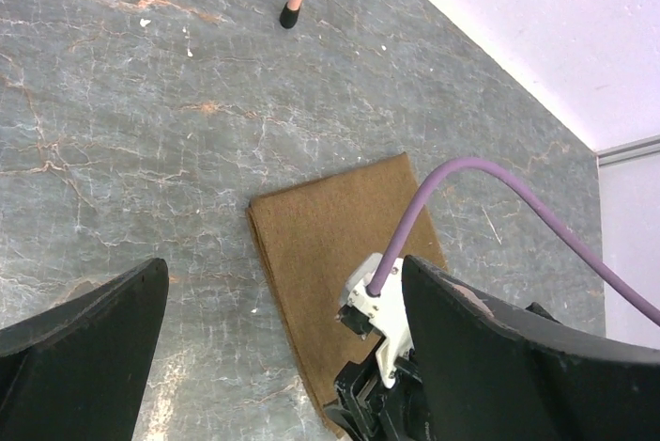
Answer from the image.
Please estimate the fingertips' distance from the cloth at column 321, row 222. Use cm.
30cm

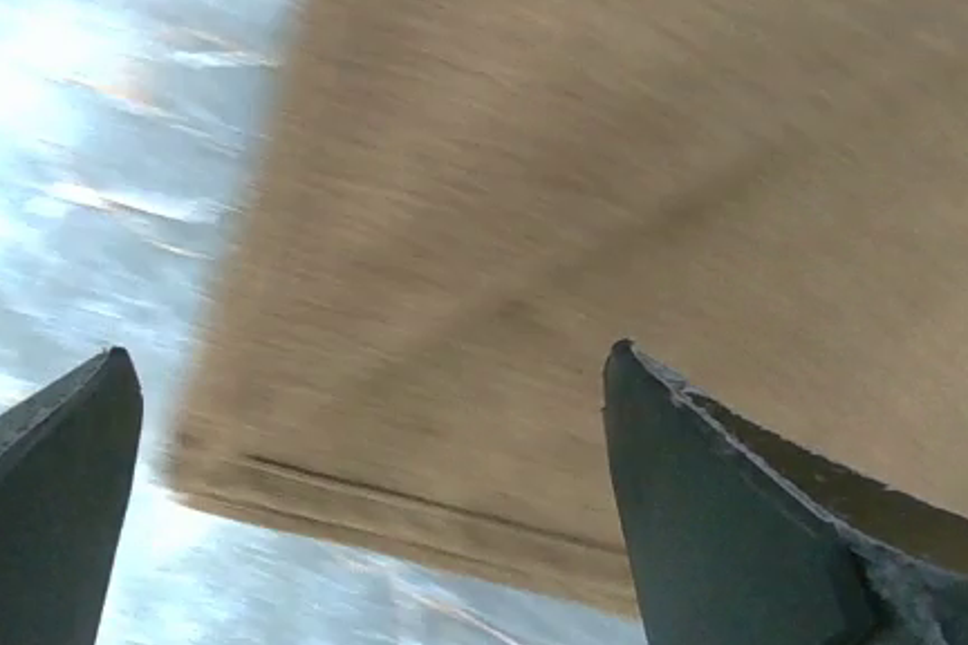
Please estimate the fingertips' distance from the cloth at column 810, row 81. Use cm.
13cm

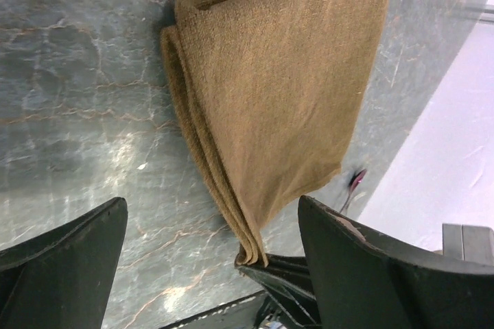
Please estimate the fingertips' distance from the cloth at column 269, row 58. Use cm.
11cm

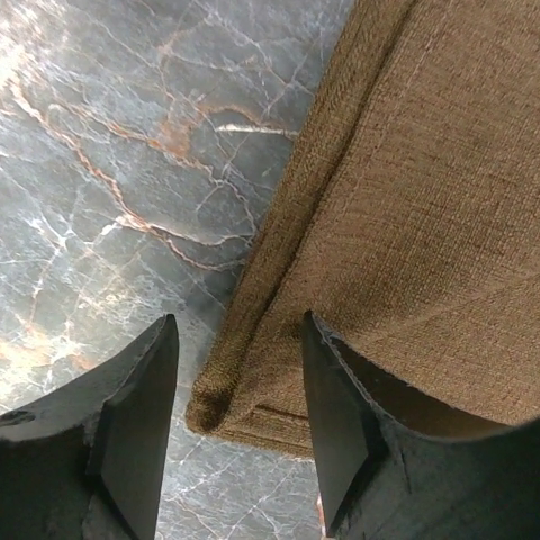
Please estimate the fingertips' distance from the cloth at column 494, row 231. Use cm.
8cm

